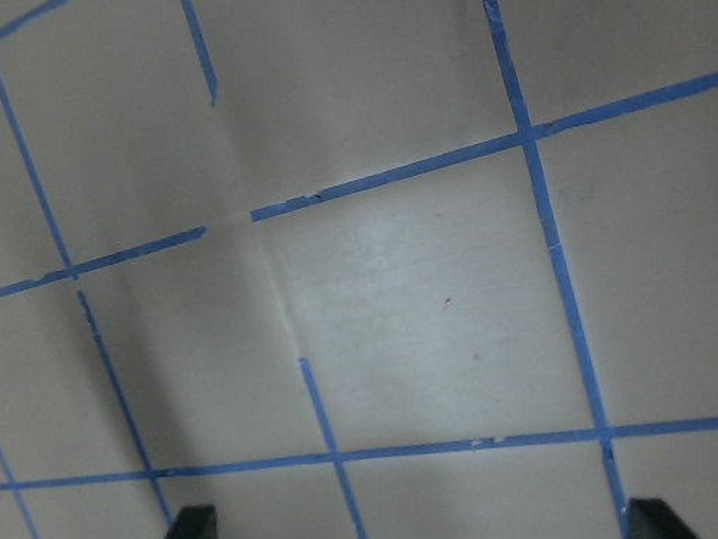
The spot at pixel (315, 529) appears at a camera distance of 67 centimeters.
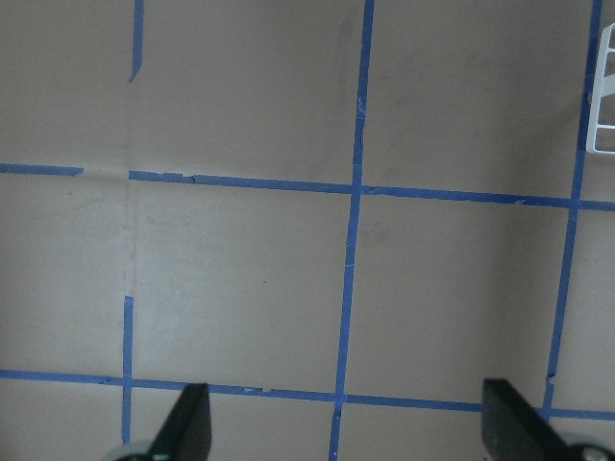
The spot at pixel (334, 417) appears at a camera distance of 52 centimeters.
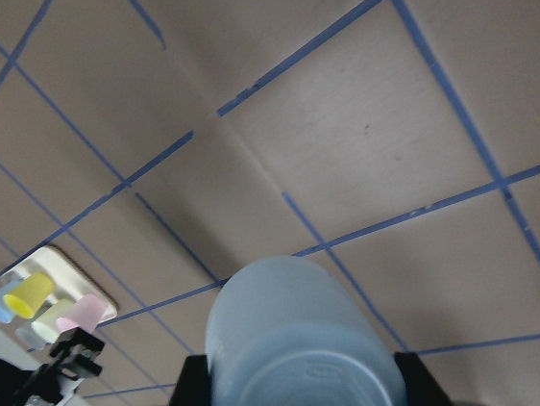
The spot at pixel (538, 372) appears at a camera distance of 65 centimeters.
